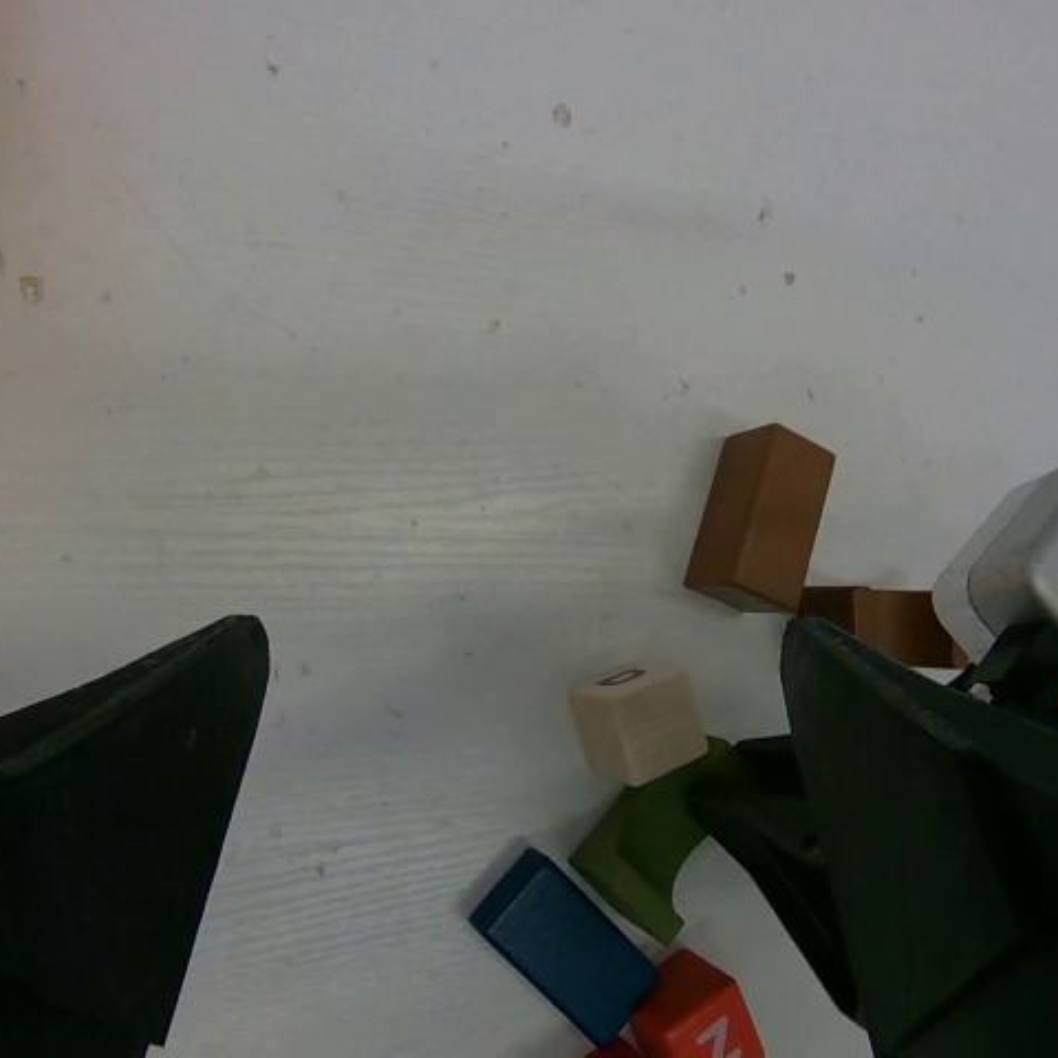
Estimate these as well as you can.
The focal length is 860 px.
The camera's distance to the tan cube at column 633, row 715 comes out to 26.9 cm.
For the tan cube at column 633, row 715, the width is 3.9 cm.
